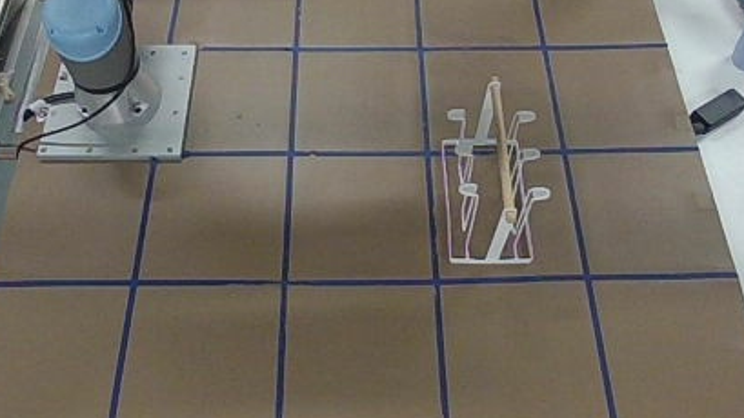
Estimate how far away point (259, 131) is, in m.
1.208
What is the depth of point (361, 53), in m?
1.299
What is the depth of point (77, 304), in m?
1.051
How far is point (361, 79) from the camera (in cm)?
126.6
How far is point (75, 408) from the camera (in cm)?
97.2
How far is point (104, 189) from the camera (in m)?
1.150
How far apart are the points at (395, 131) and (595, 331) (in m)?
0.472
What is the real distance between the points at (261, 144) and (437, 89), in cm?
34.3
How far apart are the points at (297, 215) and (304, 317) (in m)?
0.177
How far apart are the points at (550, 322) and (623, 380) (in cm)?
12.9
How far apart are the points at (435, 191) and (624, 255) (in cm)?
32.1
